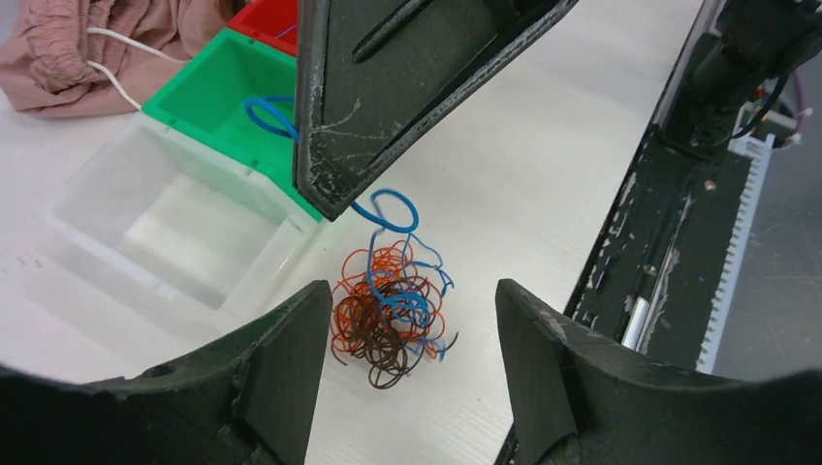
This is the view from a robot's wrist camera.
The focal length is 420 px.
1. How far in the gripper's pointing direction does the green plastic bin near [208, 97] lie beyond the fingertips?
a. 0.051 m
b. 0.091 m
c. 0.164 m
d. 0.294 m
d
2. Is the gripper currently to the right of the green plastic bin near [208, 97], so that it must move left?
a. No
b. Yes
b
